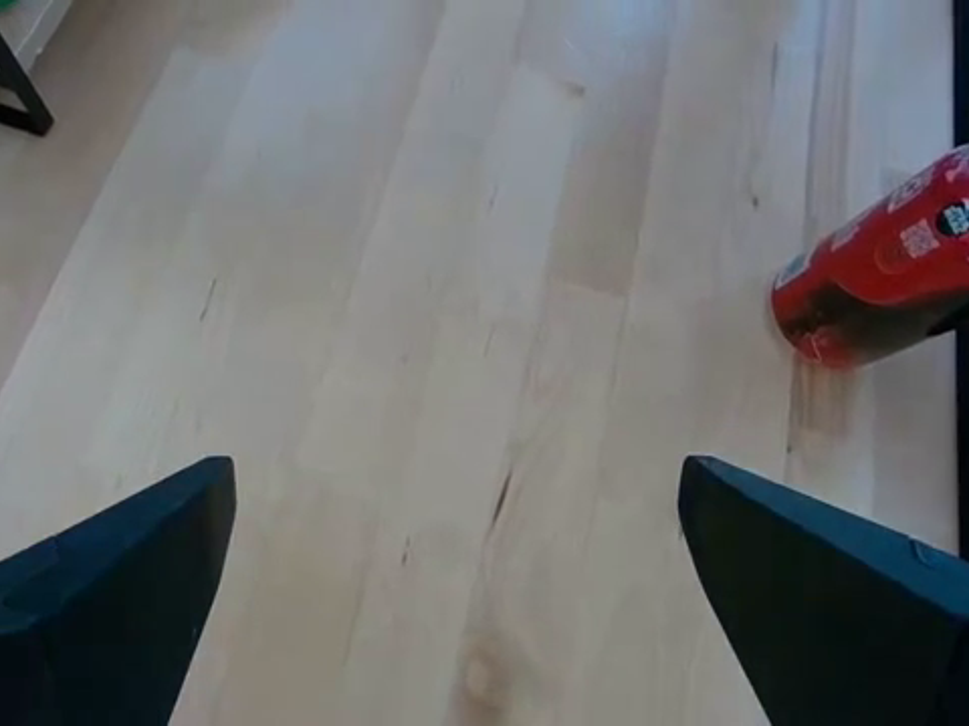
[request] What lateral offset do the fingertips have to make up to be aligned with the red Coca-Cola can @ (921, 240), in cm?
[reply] right by 20.3 centimeters
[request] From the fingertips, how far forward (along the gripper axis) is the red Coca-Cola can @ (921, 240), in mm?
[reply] about 166 millimeters
